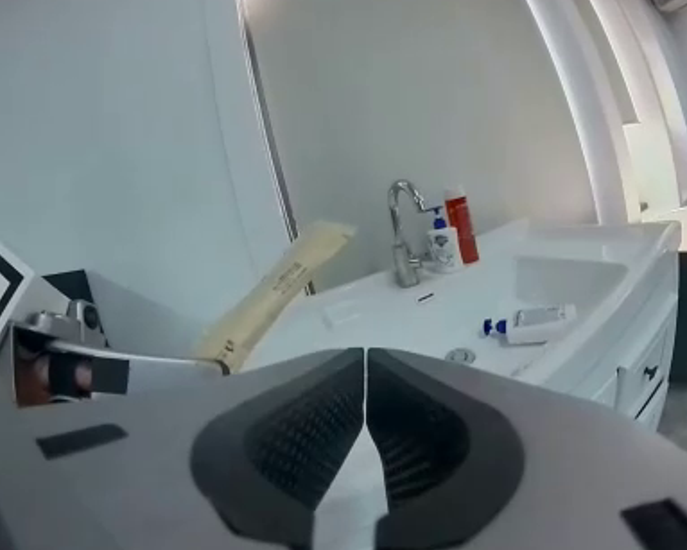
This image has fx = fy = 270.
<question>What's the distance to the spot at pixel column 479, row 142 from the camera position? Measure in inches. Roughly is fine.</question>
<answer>approx. 35 inches</answer>
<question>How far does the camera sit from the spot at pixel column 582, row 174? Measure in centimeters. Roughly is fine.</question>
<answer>approx. 106 centimeters</answer>
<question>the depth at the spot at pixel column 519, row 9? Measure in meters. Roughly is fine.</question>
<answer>approx. 0.82 meters</answer>
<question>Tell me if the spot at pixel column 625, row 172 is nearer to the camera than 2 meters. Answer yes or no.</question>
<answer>yes</answer>
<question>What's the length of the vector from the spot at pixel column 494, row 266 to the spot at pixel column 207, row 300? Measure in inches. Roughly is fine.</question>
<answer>approx. 29 inches</answer>
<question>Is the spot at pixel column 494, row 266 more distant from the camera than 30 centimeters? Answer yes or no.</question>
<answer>yes</answer>
